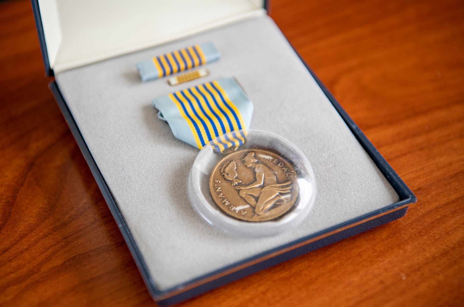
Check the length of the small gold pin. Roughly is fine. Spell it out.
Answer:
Eighteen millimetres
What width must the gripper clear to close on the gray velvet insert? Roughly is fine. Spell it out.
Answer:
Ninety-seven millimetres
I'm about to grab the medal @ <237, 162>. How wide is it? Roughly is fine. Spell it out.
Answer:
Forty-one millimetres
